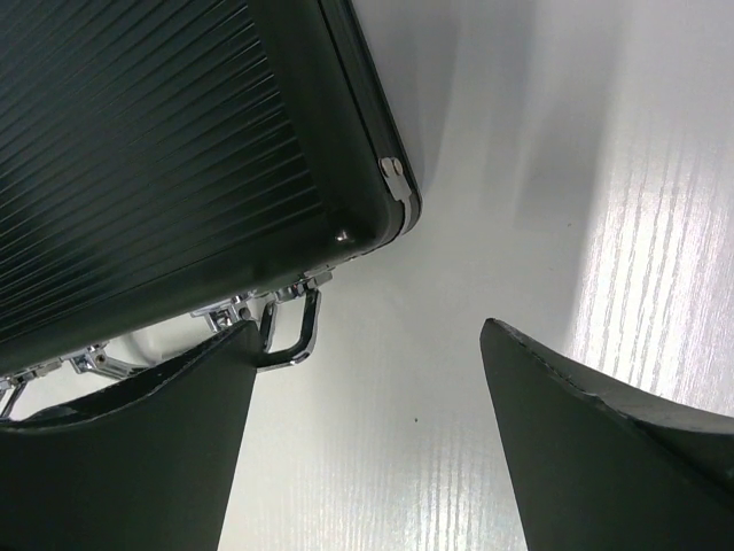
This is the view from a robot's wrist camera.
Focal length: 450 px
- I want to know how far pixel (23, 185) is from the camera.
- approx. 183 millimeters
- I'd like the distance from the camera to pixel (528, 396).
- approx. 107 millimeters
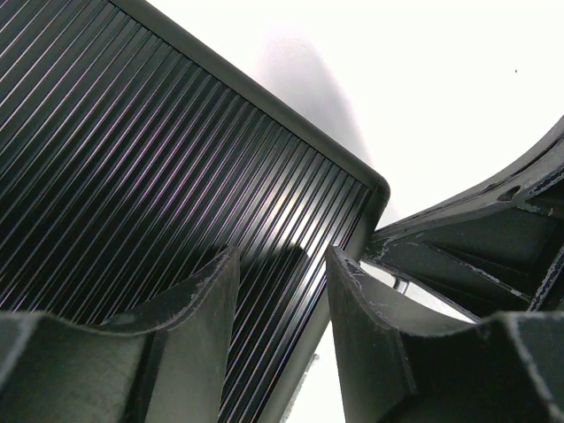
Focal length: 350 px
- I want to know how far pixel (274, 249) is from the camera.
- approx. 161 millimeters
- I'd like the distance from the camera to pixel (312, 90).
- approx. 238 millimeters
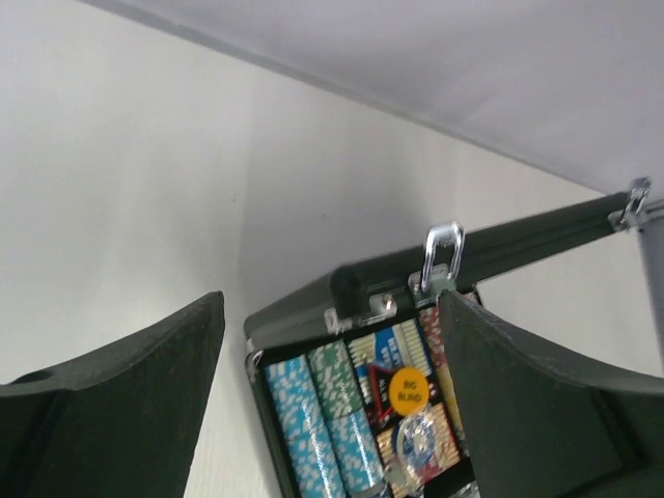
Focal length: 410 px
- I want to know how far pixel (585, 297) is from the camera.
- approx. 650 millimeters
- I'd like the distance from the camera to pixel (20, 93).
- approx. 368 millimeters
